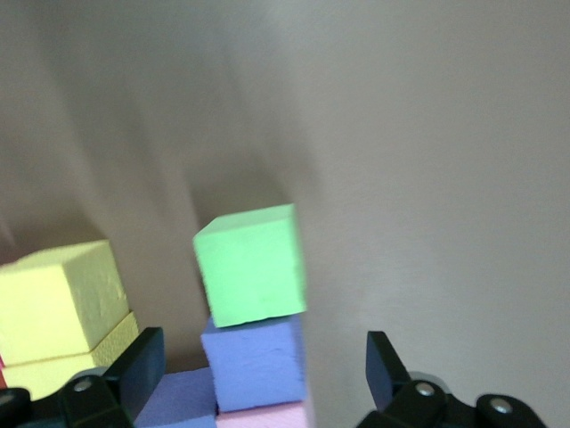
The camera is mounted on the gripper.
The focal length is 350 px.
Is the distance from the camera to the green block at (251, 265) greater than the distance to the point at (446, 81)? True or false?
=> False
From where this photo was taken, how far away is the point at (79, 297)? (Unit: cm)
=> The point at (79, 297) has a depth from the camera of 22.3 centimeters.
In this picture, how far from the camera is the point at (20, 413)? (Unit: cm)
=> The distance from the camera to the point at (20, 413) is 9.5 centimeters.
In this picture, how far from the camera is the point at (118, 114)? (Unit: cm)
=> The point at (118, 114) sits 25.0 centimeters from the camera.
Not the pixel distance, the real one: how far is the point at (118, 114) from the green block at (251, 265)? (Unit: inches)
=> The point at (118, 114) and the green block at (251, 265) sit about 6.0 inches from each other.
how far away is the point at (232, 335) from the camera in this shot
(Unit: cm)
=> The z-distance from the camera to the point at (232, 335) is 20.9 centimeters.
